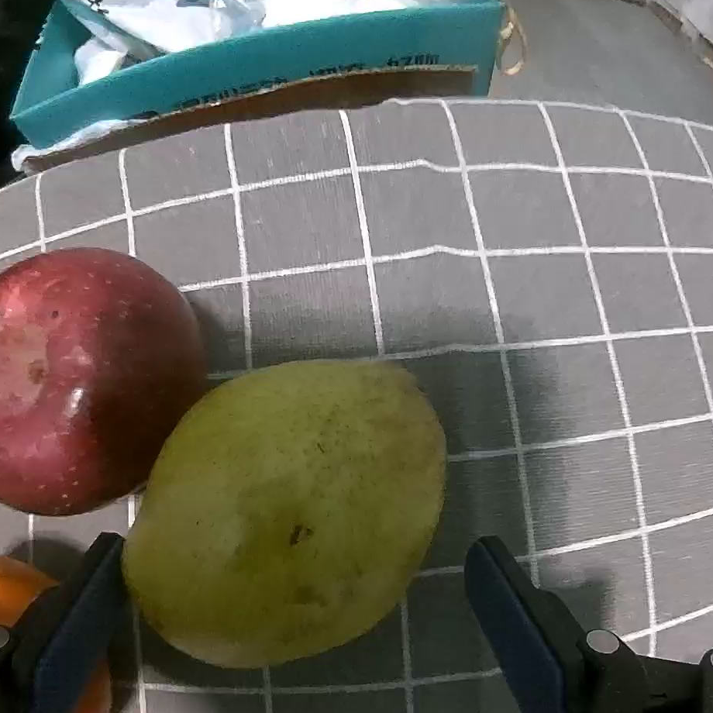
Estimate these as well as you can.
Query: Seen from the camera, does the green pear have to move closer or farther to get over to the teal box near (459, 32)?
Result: farther
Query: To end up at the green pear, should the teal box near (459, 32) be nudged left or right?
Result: left
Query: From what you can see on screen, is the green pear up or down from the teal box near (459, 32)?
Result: down
